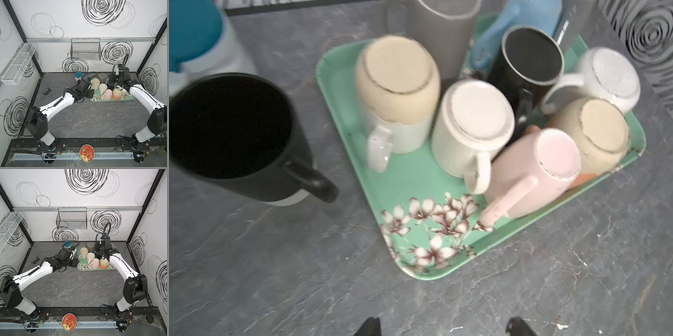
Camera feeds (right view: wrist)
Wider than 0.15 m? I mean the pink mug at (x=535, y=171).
no
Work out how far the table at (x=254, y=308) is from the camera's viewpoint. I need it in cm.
23.3 cm
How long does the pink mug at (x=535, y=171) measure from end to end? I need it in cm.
11.4 cm
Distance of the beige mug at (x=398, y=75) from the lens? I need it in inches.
9.0 in
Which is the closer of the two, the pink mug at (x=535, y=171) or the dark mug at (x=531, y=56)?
the pink mug
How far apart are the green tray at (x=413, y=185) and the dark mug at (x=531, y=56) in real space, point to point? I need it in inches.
7.8 in
